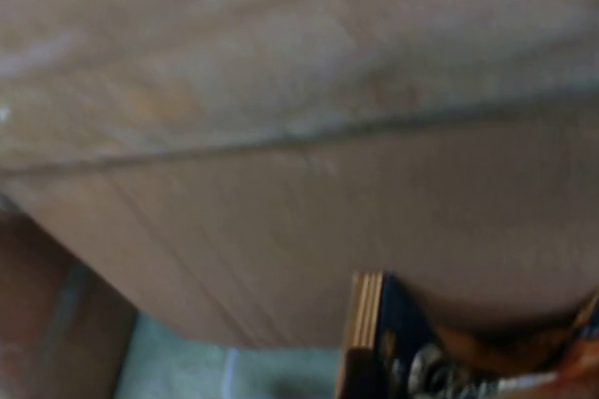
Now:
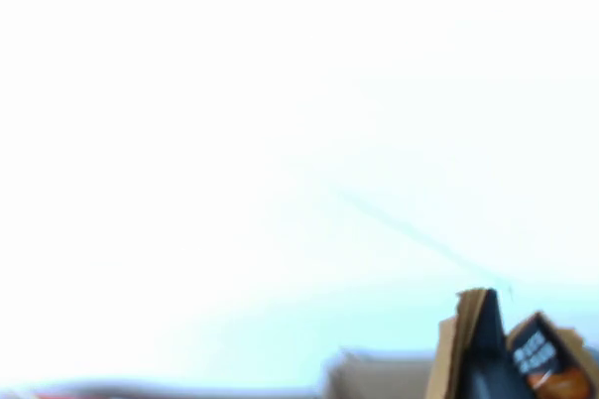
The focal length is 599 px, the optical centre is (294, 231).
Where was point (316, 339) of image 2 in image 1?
out of view
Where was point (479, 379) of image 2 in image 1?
on the gripper
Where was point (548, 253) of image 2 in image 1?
out of view
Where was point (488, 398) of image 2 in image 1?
on the gripper
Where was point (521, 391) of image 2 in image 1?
on the gripper
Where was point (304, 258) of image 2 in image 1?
out of view
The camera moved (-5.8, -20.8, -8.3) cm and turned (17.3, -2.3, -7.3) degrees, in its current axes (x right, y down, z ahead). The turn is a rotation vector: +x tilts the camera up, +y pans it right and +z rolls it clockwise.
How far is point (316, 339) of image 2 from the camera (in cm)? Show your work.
Same point in image 1: out of view, so can't triangulate
Estimated depth ~ 31.9 cm
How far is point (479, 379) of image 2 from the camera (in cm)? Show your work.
Same point in image 1: it moves with the camera, so can't triangulate
Estimated depth ~ 10.1 cm
